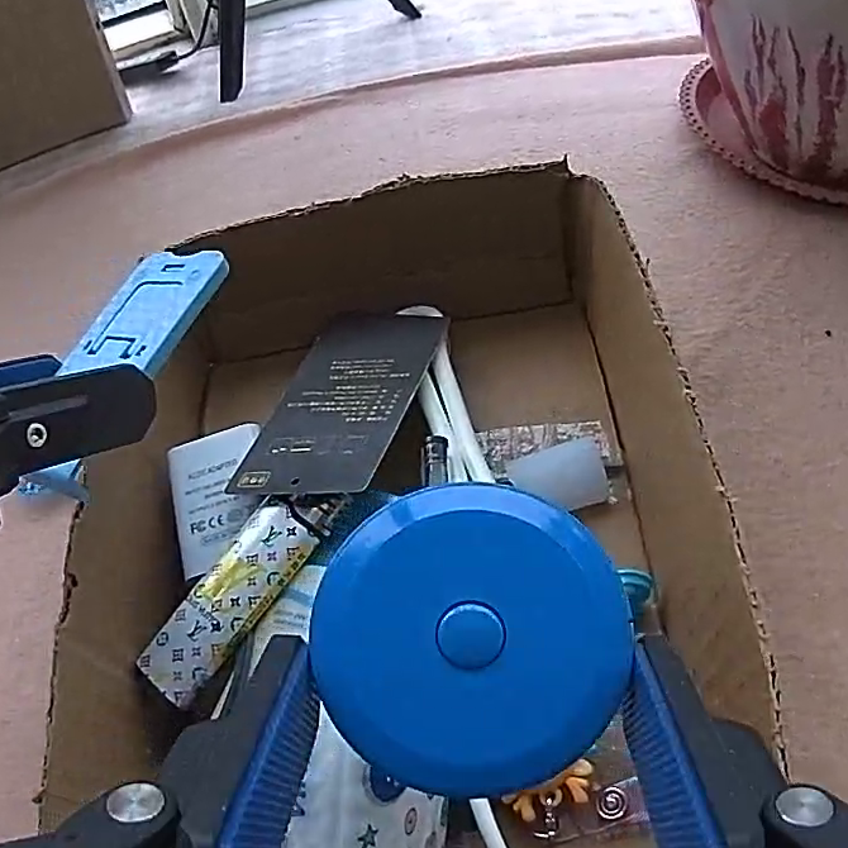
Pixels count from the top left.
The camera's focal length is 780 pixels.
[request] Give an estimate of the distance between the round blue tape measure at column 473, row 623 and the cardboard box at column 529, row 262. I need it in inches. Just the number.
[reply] 8.1
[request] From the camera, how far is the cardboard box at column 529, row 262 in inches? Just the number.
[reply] 11.3
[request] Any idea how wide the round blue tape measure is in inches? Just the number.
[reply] 1.8
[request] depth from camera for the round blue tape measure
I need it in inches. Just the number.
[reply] 4.2
